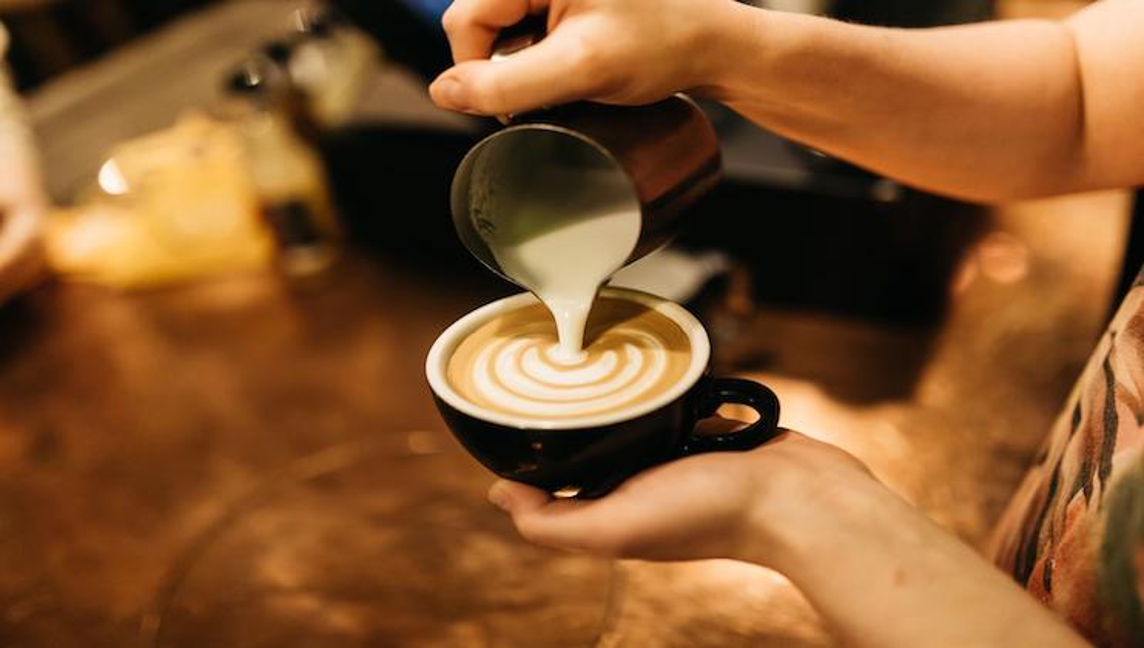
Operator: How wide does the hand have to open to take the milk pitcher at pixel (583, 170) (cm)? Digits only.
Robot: 9.7
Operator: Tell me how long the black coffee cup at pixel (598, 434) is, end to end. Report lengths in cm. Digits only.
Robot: 11.7
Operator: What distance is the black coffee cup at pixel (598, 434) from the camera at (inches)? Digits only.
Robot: 17.9
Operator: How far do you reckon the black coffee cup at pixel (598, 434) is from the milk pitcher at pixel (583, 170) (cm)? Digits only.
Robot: 11.5
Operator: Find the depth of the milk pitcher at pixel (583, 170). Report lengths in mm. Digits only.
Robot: 516
